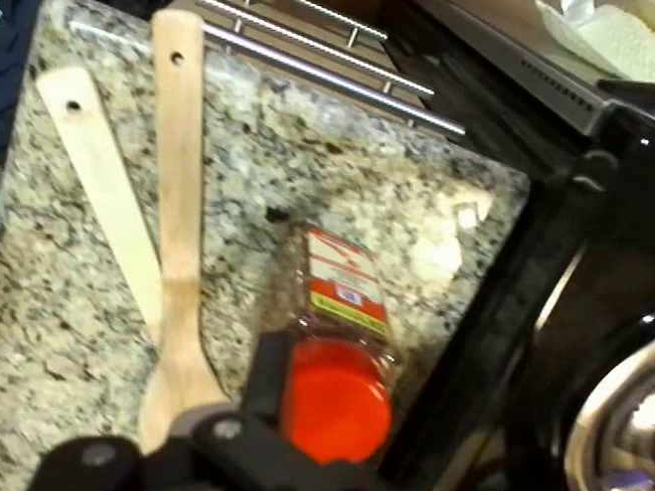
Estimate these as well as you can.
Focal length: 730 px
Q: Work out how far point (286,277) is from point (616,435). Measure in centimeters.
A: The vector from point (286,277) to point (616,435) has a length of 21.8 centimetres.
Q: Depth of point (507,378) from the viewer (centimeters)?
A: Judging by eye, point (507,378) is 41.1 centimetres from the camera.
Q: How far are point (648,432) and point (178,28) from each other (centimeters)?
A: Taking depth into account, point (648,432) and point (178,28) are 34.9 centimetres apart.
